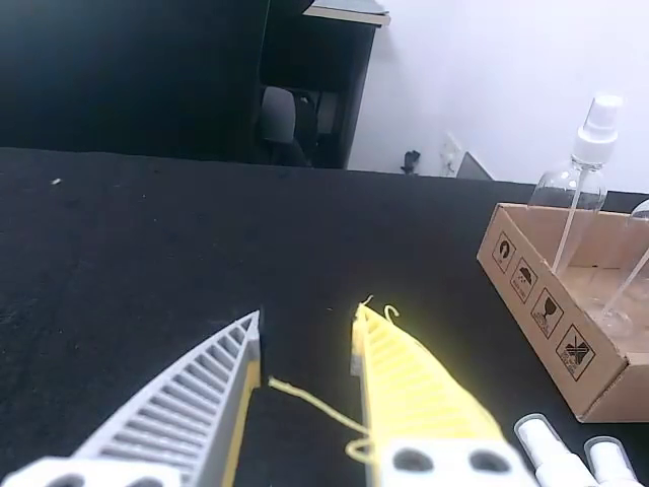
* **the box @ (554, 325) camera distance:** 26.6 cm.
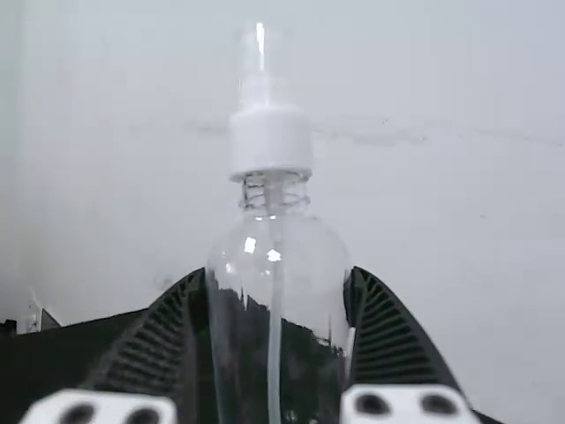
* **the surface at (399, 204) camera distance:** 38.6 cm.
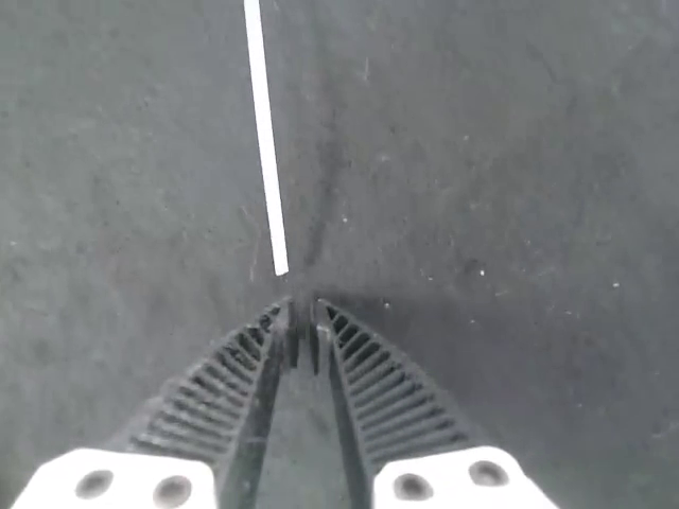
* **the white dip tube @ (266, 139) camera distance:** 12.6 cm.
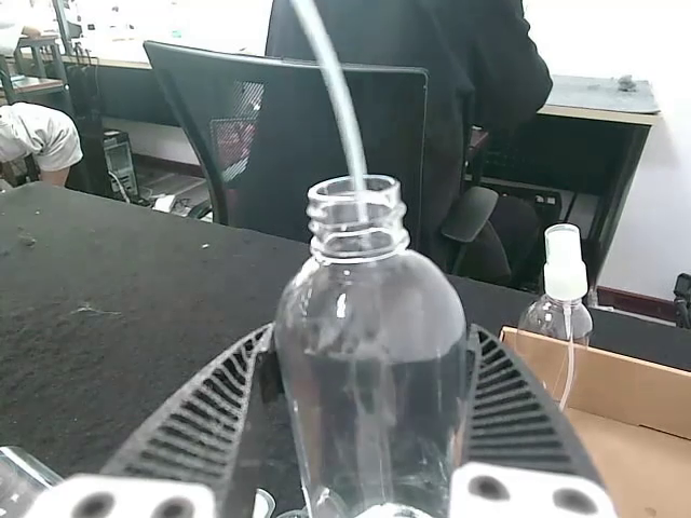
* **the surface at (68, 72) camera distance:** 213.5 cm.
